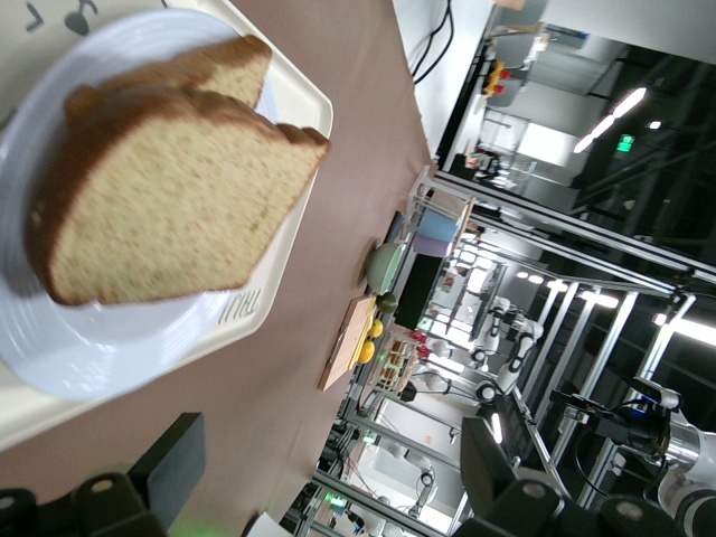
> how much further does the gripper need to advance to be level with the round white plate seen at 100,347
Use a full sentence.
The fingertips would come level with the round white plate seen at 100,347 after a forward move of 3.9 in.
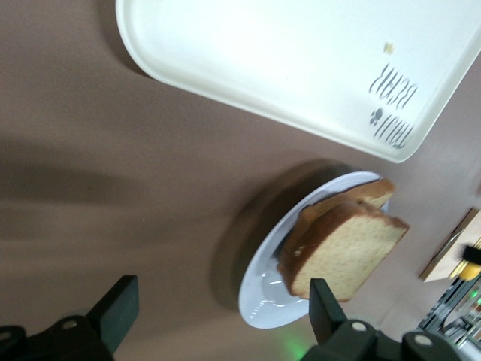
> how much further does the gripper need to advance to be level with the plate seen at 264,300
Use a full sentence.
The fingertips would come level with the plate seen at 264,300 after a forward move of 6.4 in.
